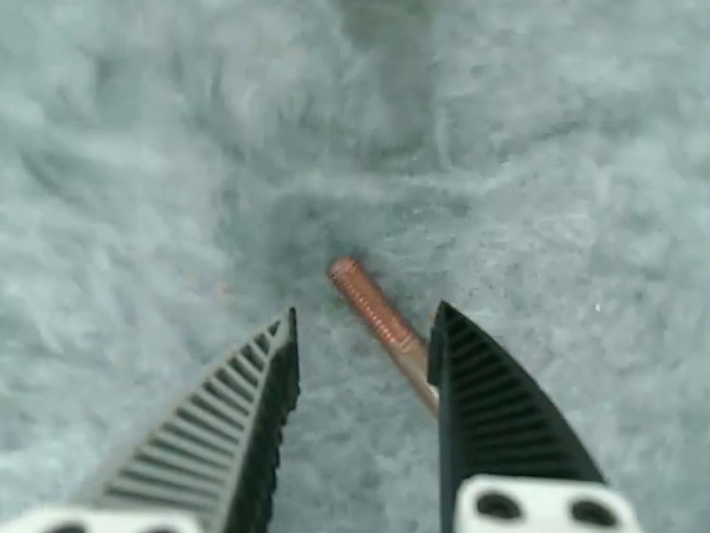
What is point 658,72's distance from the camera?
159 millimetres

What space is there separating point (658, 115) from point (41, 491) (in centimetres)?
20.1

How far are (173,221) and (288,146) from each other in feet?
0.122

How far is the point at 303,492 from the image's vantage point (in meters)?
0.159

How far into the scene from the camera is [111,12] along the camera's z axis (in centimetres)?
14.7

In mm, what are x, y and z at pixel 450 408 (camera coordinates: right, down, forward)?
(17, 25, 97)

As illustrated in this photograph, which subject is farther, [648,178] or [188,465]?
[648,178]

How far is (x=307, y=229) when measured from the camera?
0.505ft

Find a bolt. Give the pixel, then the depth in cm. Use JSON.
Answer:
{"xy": [372, 307], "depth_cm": 15.1}

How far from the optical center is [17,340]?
0.490 ft

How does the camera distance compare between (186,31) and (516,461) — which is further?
(186,31)

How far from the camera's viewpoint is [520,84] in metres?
0.156

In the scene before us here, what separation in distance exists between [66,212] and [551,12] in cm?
14.3

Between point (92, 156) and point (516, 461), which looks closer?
point (516, 461)

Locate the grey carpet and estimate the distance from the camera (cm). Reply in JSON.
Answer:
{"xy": [113, 151], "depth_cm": 14.9}

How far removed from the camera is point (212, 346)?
0.504 feet

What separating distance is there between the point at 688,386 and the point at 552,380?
0.042 metres

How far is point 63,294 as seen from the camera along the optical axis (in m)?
0.150

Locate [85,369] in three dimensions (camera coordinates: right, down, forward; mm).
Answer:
(-72, 28, 151)
